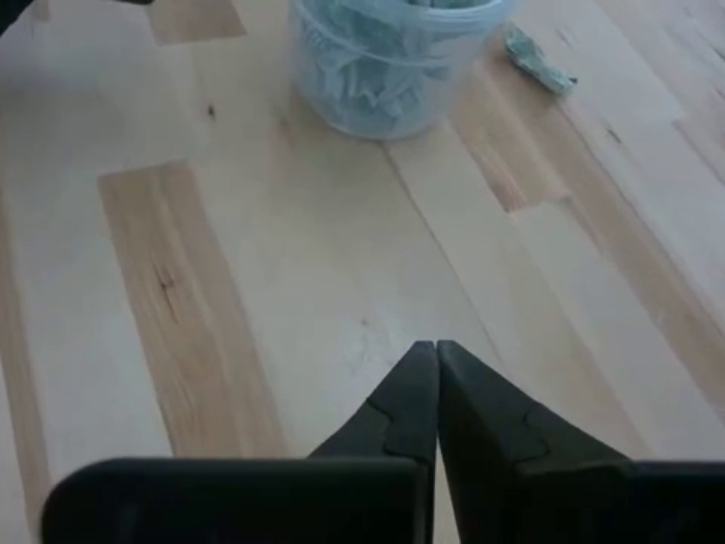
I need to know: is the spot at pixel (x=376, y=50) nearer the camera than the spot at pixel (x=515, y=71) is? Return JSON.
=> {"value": true}
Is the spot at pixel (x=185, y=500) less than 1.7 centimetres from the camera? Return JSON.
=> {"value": false}
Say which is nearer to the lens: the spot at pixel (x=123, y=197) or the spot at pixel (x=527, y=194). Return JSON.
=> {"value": "spot at pixel (x=123, y=197)"}
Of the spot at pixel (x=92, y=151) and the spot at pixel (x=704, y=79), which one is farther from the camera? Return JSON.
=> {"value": "spot at pixel (x=704, y=79)"}
